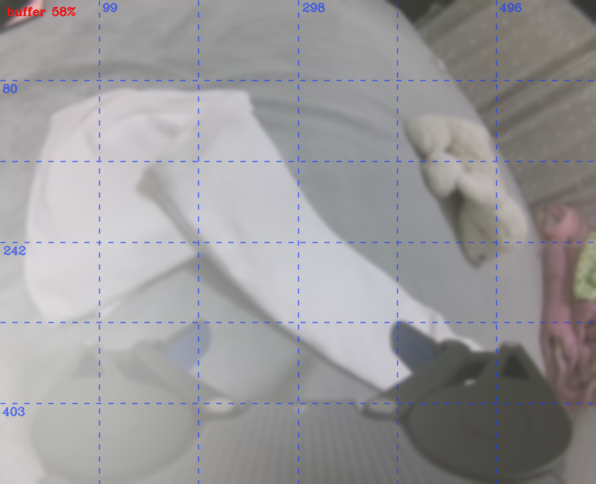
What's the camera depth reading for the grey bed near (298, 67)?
Approx. 29.1 centimeters
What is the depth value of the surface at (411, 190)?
Approx. 34.0 centimeters
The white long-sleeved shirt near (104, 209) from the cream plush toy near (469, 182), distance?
Approx. 42.7 centimeters
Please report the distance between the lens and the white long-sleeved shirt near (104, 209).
Approx. 11.7 centimeters
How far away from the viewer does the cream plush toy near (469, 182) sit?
Approx. 34.4 centimeters
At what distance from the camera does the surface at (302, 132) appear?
Approx. 25.4 centimeters
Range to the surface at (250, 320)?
Approx. 17.8 centimeters
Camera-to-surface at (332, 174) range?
Approx. 26.0 centimeters
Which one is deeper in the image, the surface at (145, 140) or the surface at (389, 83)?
The surface at (389, 83)
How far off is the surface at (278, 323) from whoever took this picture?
Approx. 18.3 centimeters
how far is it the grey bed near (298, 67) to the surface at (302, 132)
Approx. 12.3 centimeters
